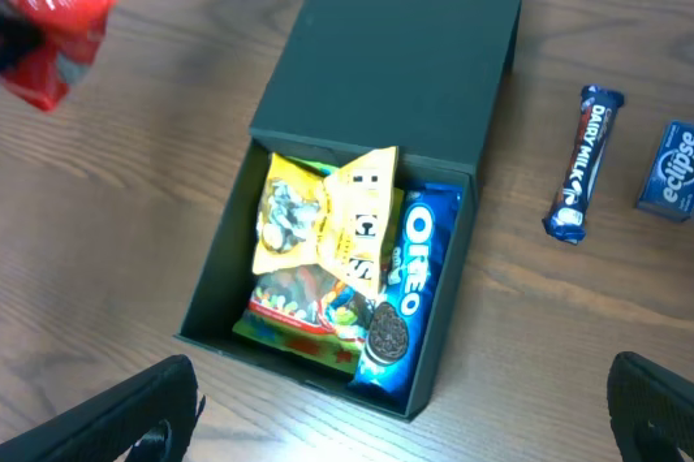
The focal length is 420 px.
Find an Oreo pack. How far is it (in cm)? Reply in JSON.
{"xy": [383, 376], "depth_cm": 31.3}
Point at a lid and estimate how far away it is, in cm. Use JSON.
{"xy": [392, 64], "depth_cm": 35.6}
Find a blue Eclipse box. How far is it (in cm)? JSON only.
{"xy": [669, 194], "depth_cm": 33.3}
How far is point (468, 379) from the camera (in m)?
0.352
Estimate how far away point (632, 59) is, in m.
0.394
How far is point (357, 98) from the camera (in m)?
0.352
